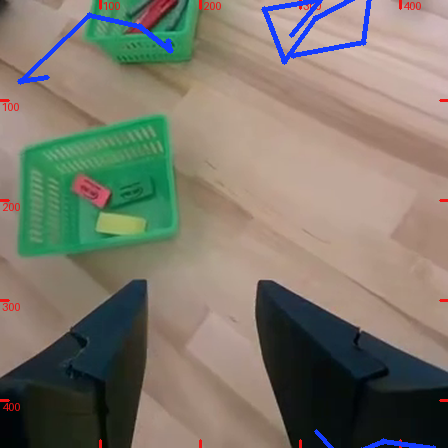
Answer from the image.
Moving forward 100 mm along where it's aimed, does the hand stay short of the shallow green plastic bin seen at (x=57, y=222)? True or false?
true
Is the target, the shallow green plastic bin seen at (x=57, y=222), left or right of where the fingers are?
left
